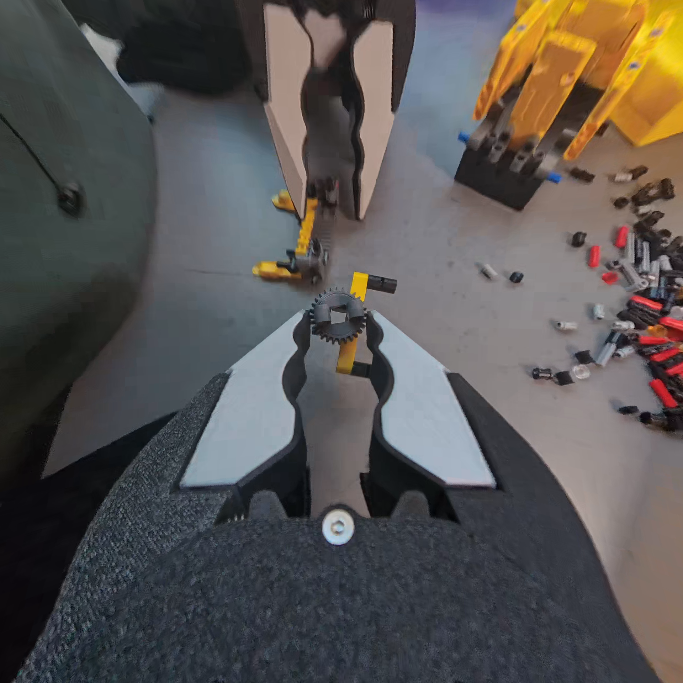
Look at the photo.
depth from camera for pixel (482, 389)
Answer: 0.176m.
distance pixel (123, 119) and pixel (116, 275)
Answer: 0.141m.
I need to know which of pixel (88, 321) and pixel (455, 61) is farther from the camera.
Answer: Pixel (455, 61).
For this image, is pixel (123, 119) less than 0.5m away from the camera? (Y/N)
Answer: Y.
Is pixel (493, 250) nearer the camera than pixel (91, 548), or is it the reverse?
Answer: Pixel (91, 548).
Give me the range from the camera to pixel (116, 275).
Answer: 0.196m.
